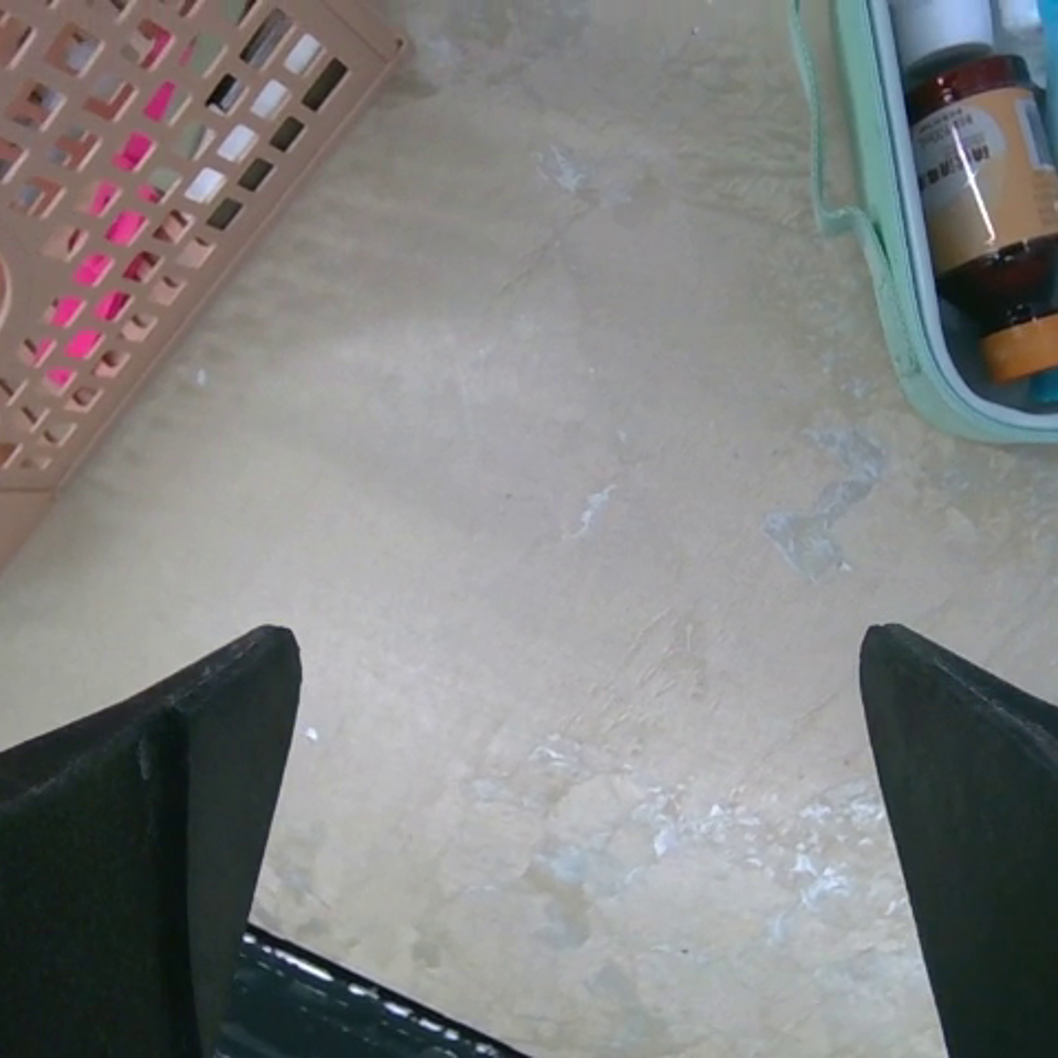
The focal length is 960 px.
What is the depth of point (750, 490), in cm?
36.9
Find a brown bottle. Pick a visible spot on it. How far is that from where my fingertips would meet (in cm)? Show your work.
Where the fingertips would meet: at (578, 643), depth ≈ 15.0 cm
Brown bottle: at (1001, 236), depth ≈ 29.5 cm
Ahead = object depth - fingertip depth = 29.5 - 15.0 = 14.5 cm
Right of the fingertips ≈ 12.9 cm
Down from the fingertips ≈ -11.1 cm
Total distance = sqrt(ahead^2 + right^2 + down^2) = sqrt(14.5^2 + 12.9^2 + (-11.1)^2) = 22.4 cm
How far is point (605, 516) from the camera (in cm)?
38.4
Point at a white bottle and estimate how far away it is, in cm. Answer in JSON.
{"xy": [931, 45], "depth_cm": 30.3}
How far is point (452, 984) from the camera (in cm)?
41.3
